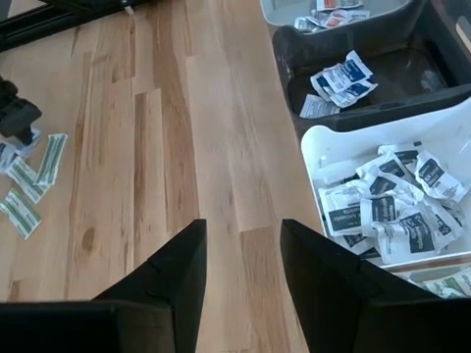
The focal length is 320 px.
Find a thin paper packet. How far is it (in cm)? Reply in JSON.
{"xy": [404, 234], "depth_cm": 28.1}
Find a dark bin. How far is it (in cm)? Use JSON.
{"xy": [406, 42], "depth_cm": 39.9}
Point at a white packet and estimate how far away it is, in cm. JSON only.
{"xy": [442, 185], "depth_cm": 30.6}
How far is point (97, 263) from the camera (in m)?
0.393
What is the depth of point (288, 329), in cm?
30.8
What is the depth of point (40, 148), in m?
0.504
